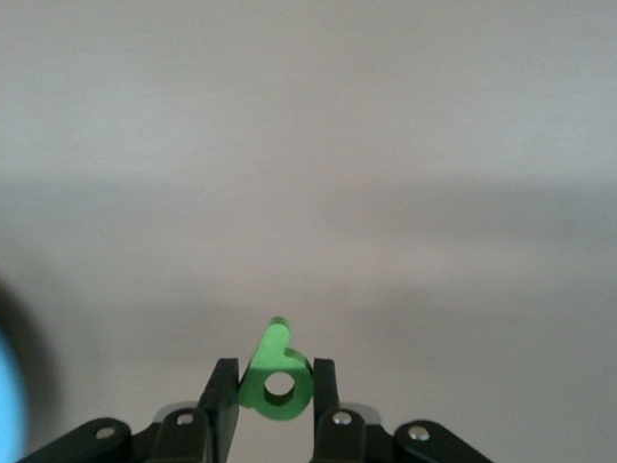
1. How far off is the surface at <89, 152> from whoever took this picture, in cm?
24.4cm
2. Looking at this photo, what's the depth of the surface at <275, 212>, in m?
0.244m
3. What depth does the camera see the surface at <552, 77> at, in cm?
22.9cm
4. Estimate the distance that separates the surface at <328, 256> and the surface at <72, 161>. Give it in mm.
153mm
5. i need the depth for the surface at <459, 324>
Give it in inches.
9.8in
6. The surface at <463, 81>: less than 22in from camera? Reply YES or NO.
YES
